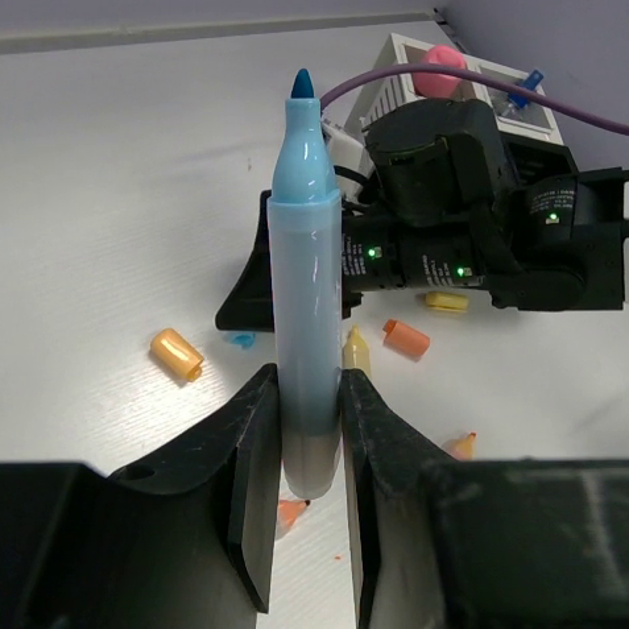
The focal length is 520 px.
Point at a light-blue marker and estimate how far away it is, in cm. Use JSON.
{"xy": [305, 203], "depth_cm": 11.0}
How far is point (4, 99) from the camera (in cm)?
47.3
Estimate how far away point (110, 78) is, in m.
0.53
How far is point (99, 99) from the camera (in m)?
0.51
